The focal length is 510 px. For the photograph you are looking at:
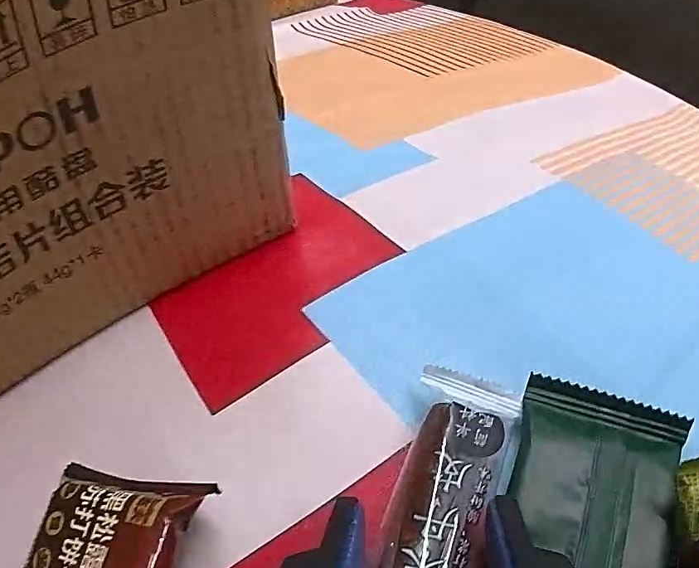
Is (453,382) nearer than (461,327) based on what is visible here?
Yes

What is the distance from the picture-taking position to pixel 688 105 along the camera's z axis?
32.8cm

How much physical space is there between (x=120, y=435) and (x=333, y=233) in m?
0.118

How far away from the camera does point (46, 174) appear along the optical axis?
0.458 feet

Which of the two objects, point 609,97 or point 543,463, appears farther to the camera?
point 609,97

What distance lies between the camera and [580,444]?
12.1 cm

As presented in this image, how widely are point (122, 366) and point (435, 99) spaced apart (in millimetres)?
249

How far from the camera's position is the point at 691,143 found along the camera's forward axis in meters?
0.284

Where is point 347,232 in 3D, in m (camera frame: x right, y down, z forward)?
(-0.001, -0.022, 0.218)

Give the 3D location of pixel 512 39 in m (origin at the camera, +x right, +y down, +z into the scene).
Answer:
(0.140, -0.236, 0.424)

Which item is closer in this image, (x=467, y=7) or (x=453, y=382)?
(x=453, y=382)

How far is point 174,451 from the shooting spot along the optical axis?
149 mm

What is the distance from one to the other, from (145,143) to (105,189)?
2.0cm

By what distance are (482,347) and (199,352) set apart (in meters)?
0.099

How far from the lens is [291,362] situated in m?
0.170

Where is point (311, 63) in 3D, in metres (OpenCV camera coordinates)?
(-0.035, -0.180, 0.388)

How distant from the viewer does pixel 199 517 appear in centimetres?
13.2

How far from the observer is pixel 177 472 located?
14.3 centimetres

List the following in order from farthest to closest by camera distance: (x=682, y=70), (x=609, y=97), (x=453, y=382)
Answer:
(x=682, y=70), (x=609, y=97), (x=453, y=382)

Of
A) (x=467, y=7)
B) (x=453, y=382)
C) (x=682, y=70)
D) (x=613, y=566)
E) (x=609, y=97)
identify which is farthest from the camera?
(x=467, y=7)

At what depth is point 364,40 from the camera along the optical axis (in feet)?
1.408

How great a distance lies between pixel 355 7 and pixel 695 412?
21.94 inches

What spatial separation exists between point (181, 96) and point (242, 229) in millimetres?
64
